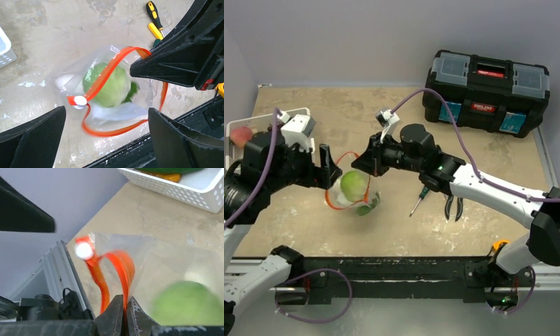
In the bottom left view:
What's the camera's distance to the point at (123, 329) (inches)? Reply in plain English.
The z-distance from the camera to the point at (123, 329) is 3.6 inches.
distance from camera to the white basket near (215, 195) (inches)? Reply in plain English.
Relative to the camera, the white basket near (215, 195) sits at a depth of 14.3 inches.
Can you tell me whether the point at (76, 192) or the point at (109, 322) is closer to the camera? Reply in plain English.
Between the point at (76, 192) and the point at (109, 322), the one that comes first in depth is the point at (109, 322).
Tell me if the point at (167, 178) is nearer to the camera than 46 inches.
Yep.
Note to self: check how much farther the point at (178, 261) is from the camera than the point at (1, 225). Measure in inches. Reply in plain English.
The point at (178, 261) sits deeper in the scene than the point at (1, 225), by 8.6 inches.
